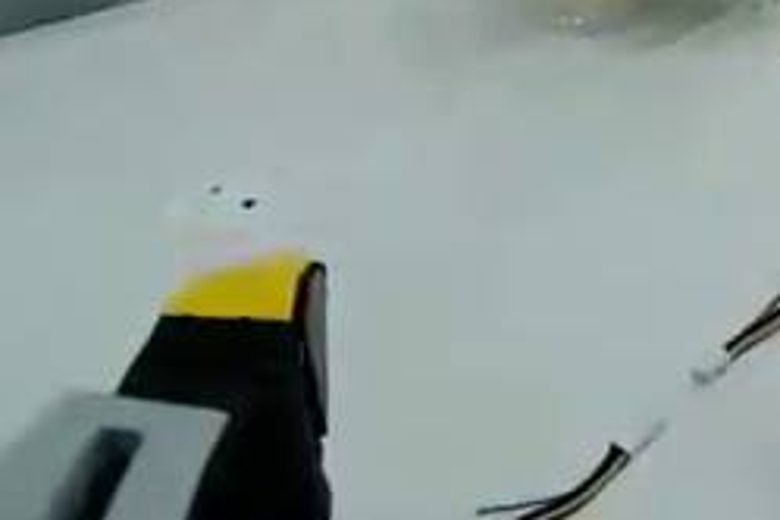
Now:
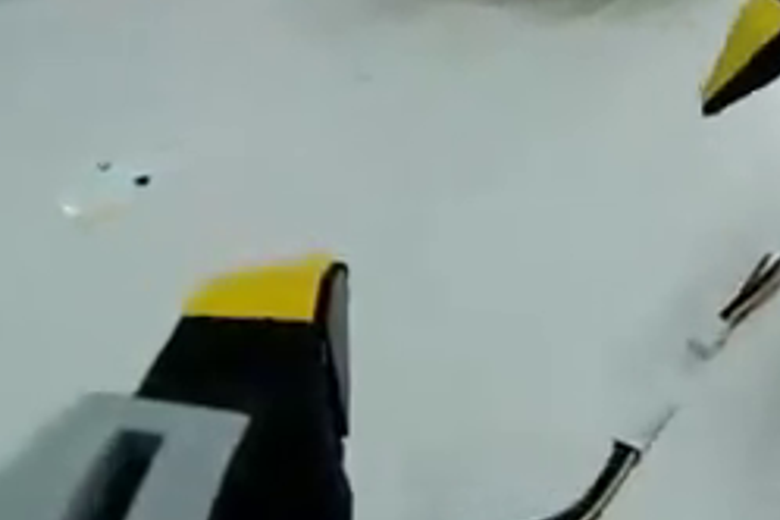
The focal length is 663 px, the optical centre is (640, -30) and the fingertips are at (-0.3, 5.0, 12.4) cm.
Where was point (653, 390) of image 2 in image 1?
[651, 404]
